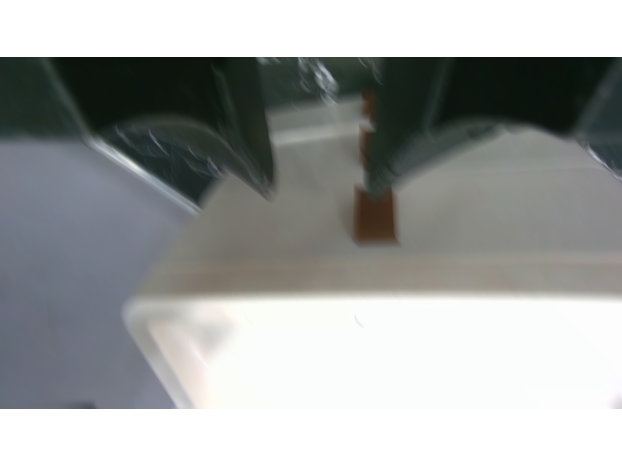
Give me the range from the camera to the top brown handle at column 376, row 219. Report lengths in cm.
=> roughly 16.4 centimeters
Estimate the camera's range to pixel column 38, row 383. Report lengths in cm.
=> roughly 28.9 centimeters
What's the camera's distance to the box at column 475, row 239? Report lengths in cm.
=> roughly 14.5 centimeters
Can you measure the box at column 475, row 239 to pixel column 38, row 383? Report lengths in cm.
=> roughly 38.4 centimeters
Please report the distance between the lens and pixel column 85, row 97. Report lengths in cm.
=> roughly 3.3 centimeters
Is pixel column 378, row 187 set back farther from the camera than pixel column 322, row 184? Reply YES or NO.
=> NO
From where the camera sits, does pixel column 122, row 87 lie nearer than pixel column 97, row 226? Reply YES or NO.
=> YES
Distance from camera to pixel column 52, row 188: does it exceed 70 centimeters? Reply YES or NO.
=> NO
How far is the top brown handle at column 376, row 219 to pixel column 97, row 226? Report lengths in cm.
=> roughly 38.3 centimeters
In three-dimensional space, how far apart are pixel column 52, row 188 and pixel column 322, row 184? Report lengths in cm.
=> roughly 37.4 centimeters
